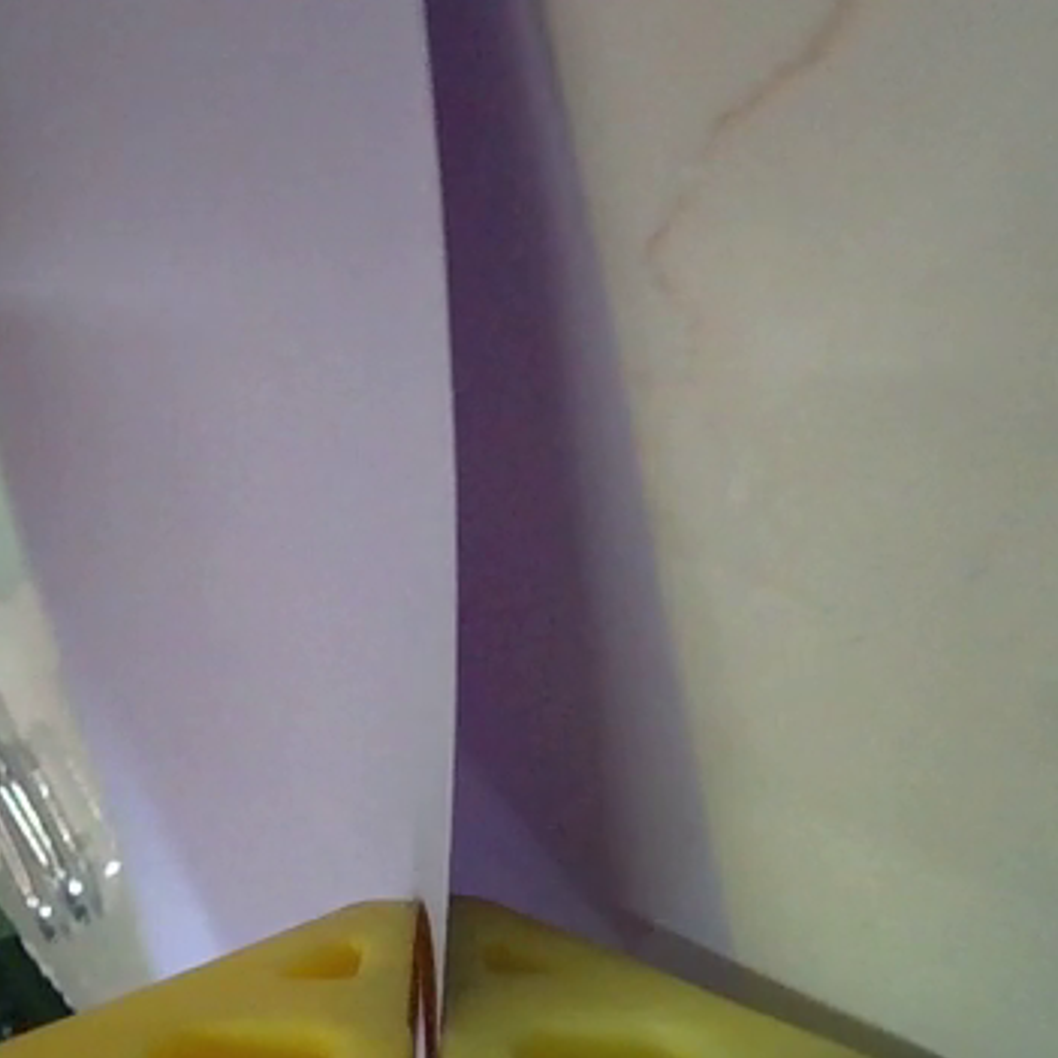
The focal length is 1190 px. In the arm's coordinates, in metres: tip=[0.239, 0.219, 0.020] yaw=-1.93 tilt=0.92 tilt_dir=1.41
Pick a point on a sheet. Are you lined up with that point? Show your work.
Sheet: at (203, 354)
Going straight down, the gripper lands at: (511, 898)
Offset right in the picture: about -0.043 m
Offset up in the picture: about 0.033 m
Picture right, in the arm's axes = (cos(yaw), sin(yaw)) = (cos(-1.93), sin(-1.93)) = (-0.352, -0.936)
Picture up, in the arm's axes = (-sin(yaw), cos(yaw)) = (0.936, -0.352)
Move = offset right * picture right + offset up * picture up = -0.043 * (-0.352, -0.936) + 0.033 * (0.936, -0.352) = (0.046, 0.029) m
Goal = tip + move = (0.239, 0.219) + (0.046, 0.029) = (0.285, 0.248) m
Length of the move = sqrt(0.046^2 + 0.029^2) = 0.054 m
Lined up (within 0.02 m)? 0.054 >= 0.02, so no
